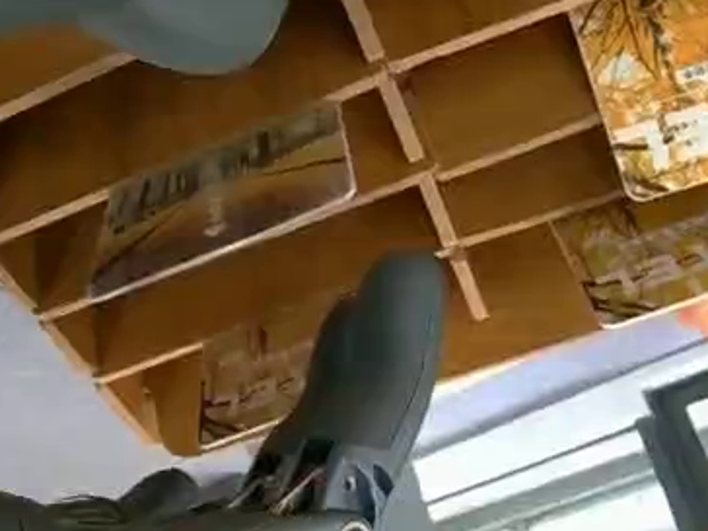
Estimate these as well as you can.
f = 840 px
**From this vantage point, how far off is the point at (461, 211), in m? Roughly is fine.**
Estimated at 0.13 m.

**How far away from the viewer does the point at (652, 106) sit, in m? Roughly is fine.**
Maybe 0.11 m.

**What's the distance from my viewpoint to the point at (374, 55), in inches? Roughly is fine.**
Close to 4 in.

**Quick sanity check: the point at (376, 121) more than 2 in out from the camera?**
yes

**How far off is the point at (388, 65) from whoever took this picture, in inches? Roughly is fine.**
Roughly 4 in.

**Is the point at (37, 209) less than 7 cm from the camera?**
no

